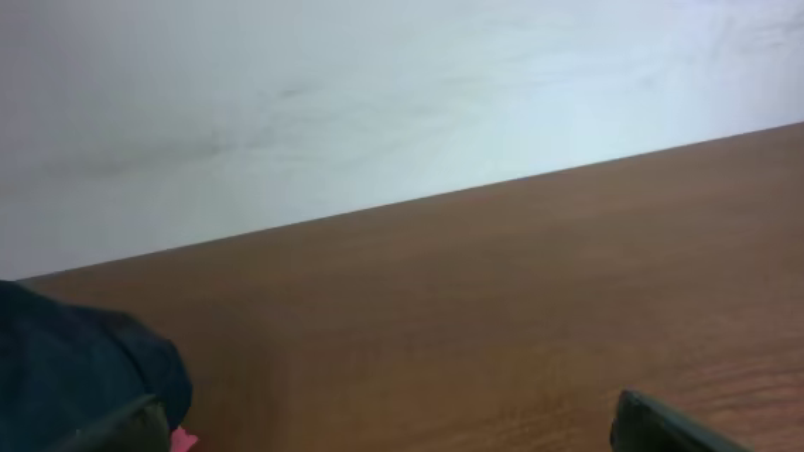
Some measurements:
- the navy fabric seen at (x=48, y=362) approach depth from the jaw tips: 4.4 in
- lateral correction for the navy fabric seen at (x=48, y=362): Left
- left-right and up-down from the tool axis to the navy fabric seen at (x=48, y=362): Left by 6.9 in / down by 3.1 in
